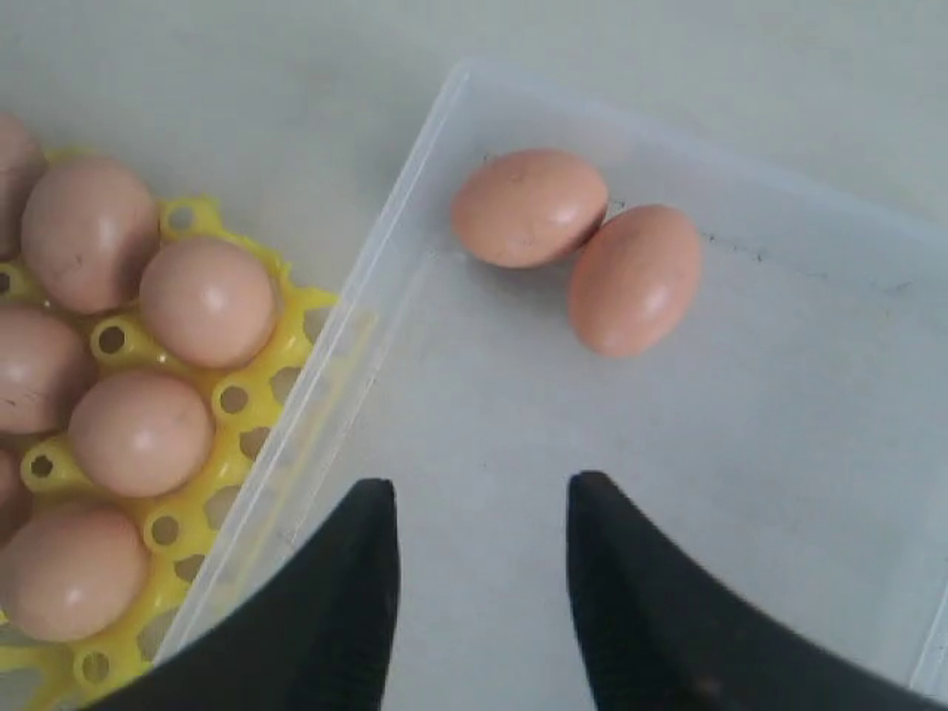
Where does the brown egg near x=531, y=206 sit laterally compared with the fingertips? Tell me briefly.

For the brown egg near x=531, y=206: 21 mm to the right.

how far ahead along the gripper direction is the brown egg near x=531, y=206
Tell me briefly.

Something like 152 mm.

